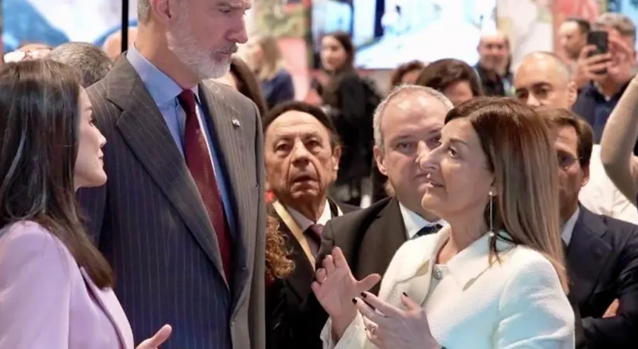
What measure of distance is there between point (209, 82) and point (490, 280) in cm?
79

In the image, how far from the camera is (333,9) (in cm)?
1198

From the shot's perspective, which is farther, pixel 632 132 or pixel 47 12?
pixel 47 12

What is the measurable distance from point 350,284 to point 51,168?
920 millimetres

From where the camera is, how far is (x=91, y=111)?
260cm

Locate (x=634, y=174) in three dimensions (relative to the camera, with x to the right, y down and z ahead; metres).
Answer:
(1.21, 0.00, 5.36)

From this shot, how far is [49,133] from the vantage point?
7.74 feet

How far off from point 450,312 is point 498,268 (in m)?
0.14

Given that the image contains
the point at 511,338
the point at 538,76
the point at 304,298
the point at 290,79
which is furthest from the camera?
the point at 290,79

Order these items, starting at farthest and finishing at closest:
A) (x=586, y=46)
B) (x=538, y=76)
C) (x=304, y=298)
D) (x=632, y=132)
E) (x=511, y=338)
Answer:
(x=586, y=46) → (x=538, y=76) → (x=632, y=132) → (x=304, y=298) → (x=511, y=338)

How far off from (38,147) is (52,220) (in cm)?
13

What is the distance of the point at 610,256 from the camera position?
4.34 metres

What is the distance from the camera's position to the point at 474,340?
295cm

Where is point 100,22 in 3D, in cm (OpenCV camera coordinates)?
(-192, -133, 1213)

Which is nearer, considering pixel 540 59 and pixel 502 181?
pixel 502 181

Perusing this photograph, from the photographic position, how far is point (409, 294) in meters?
3.12

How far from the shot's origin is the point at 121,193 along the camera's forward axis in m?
2.87

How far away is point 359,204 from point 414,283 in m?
4.47

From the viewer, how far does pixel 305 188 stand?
4.44 m

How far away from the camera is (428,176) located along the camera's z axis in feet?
10.3

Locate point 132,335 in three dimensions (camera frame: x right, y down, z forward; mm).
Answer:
(-369, 319, 2741)

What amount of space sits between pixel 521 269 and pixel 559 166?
1.63 meters
